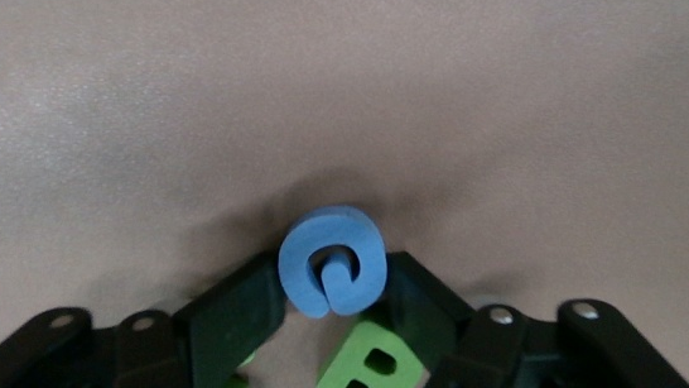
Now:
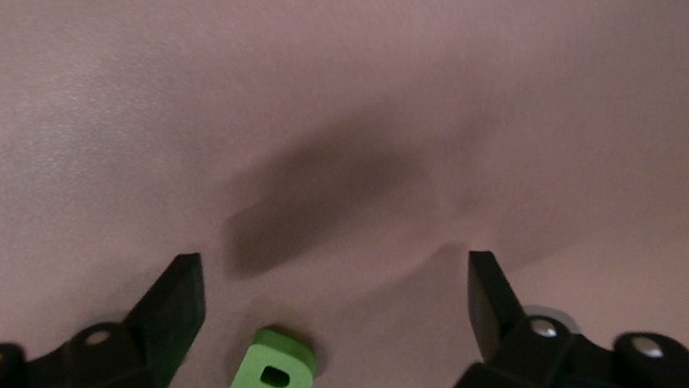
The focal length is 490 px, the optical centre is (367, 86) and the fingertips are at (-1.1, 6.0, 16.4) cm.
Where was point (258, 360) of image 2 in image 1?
[361, 343]
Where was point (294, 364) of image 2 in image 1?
[402, 351]
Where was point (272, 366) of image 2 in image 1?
[379, 349]
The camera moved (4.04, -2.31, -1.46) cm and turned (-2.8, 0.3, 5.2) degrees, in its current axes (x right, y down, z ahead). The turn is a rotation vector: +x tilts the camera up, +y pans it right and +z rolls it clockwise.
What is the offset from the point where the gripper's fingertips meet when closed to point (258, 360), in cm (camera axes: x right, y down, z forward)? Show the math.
Same point in image 1: (361, 343)
Lens distortion: small
Without the rotation = (361, 343) rotated by (2.8, -0.3, -5.2) degrees = (380, 313)
Shift in x = 380 - 258 = 122 px
Pixels from centre = 380 - 367 = 13 px
Depth = (focal length × move right - pixels from centre × move ahead) / shift = (490 × 4.04 - 13 × (-1.46)) / 122 = (1979.6 - (-18.98)) / 122 = 1998.58 / 122 = 16.4 cm
Right of the camera = (x - centre x) × depth / focal length = (258 - 367) × 16.4 / 490 = -3.6 cm
Down from the camera = (y - centre y) × depth / focal length = (360 - 86) × 16.4 / 490 = 9.2 cm
Offset = (right, down, depth) - fingertips = (-3.6, 9.2, 16.4) - (-1.1, 6.0, 16.4) = (-2.5, 3.2, 0.0) cm
Would closing now pinch that exact spot? no
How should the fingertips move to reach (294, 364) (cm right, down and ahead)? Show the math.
Same point in image 1: (402, 351)
Lens distortion: small
Without the rotation = (402, 351) rotated by (2.8, -0.3, -5.2) degrees = (421, 317)
Shift in x = 421 - 294 = 127 px
Pixels from centre = 421 - 367 = 54 px
Depth = (focal length × move right - pixels from centre × move ahead) / shift = (490 × 4.04 - 54 × (-1.46)) / 127 = (1979.6 - (-78.84)) / 127 = 2058.44 / 127 = 16.2 cm
Right of the camera = (x - centre x) × depth / focal length = (294 - 367) × 16.2 / 490 = -2.4 cm
Down from the camera = (y - centre y) × depth / focal length = (364 - 86) × 16.2 / 490 = 9.2 cm
Offset = (right, down, depth) - fingertips = (-2.4, 9.2, 16.2) - (-1.1, 6.0, 16.4) = (-1.3, 3.2, -0.2) cm
Would closing now pinch that exact spot? no
